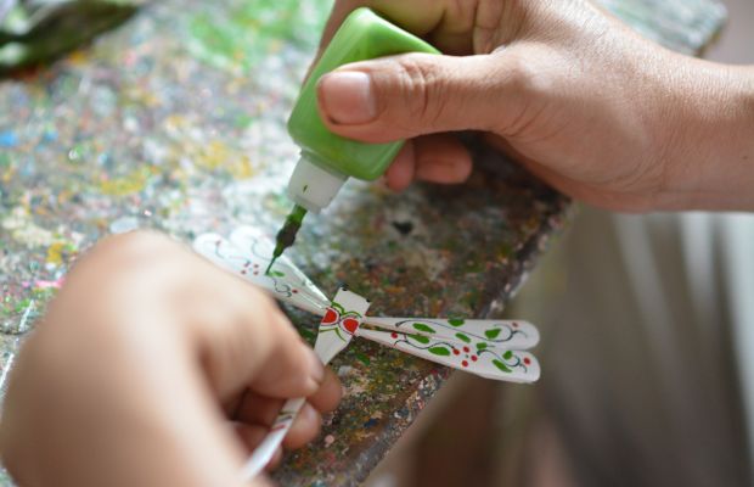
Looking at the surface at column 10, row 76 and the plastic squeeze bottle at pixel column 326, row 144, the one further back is the surface at column 10, row 76.
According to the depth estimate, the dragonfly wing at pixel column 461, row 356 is 34.3 cm from the camera.
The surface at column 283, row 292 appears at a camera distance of 35.6 cm.
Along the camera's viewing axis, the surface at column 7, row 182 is 38.7 cm out.
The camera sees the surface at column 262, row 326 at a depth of 28.7 cm.
